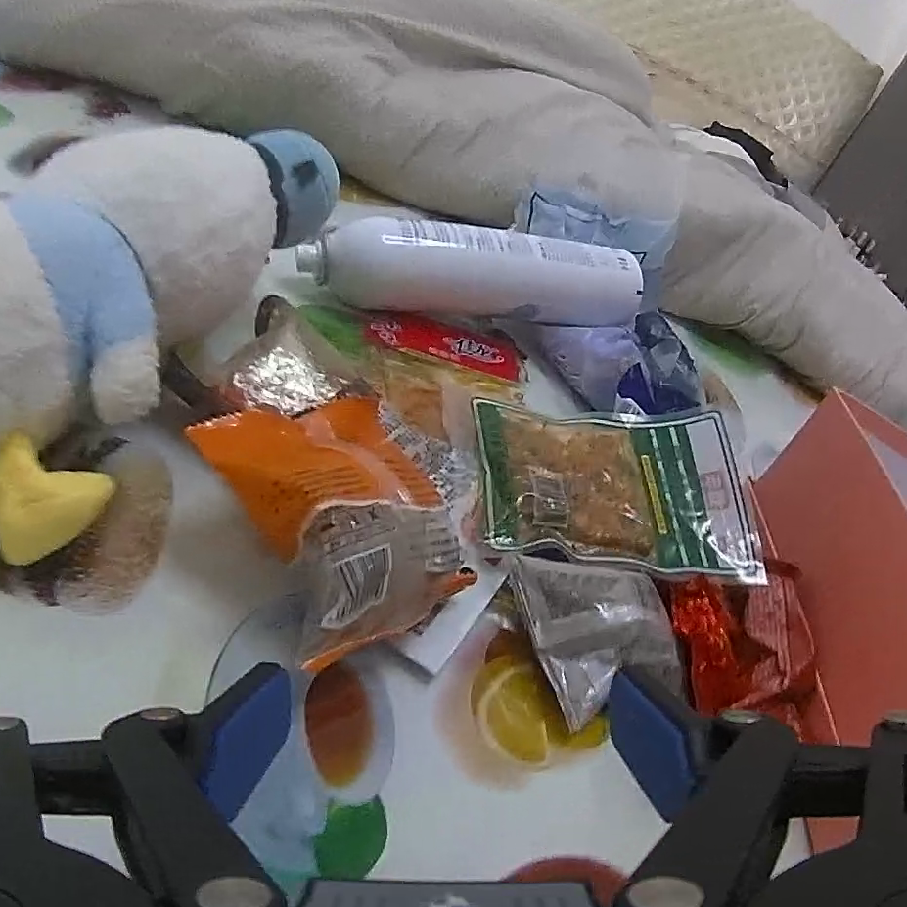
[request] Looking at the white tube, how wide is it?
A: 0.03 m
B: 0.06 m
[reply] B
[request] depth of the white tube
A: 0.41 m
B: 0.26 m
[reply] A
